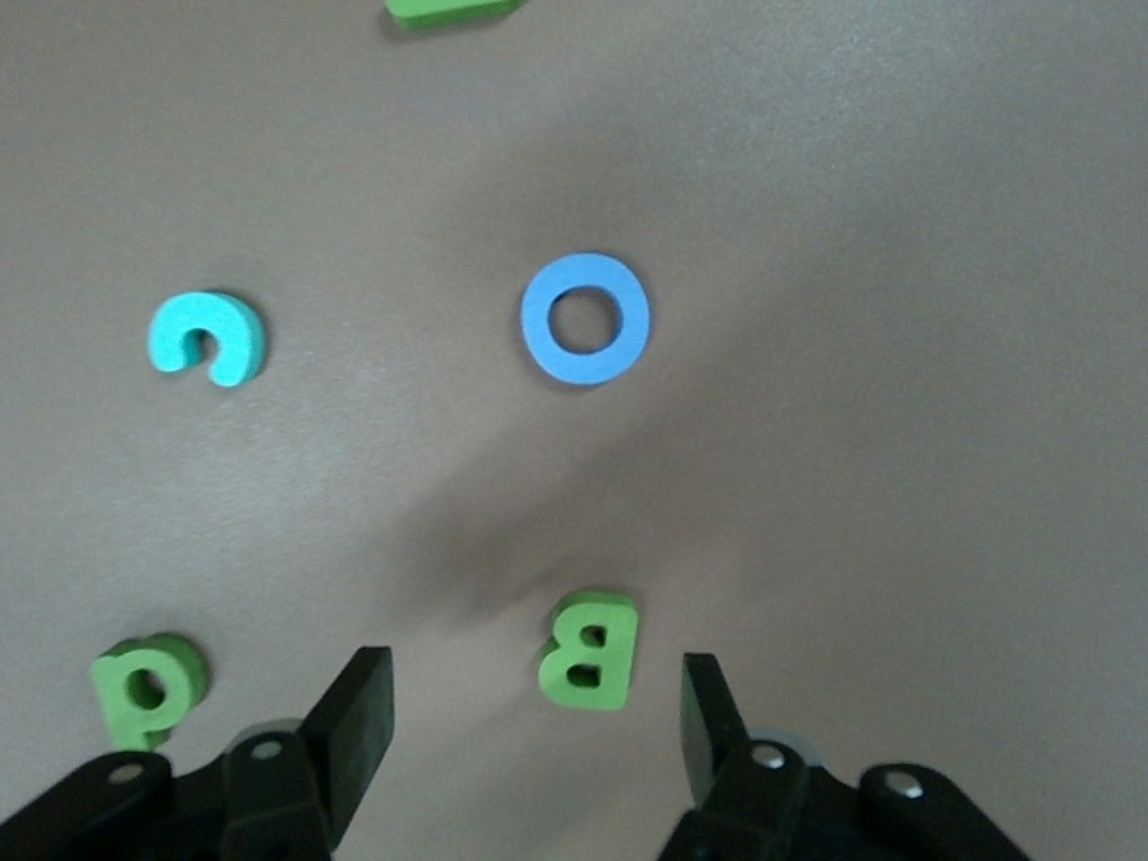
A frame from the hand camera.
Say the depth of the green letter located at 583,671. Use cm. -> 19.7 cm
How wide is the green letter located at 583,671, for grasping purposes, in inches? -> 0.9 in
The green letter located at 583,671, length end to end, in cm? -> 3.2 cm
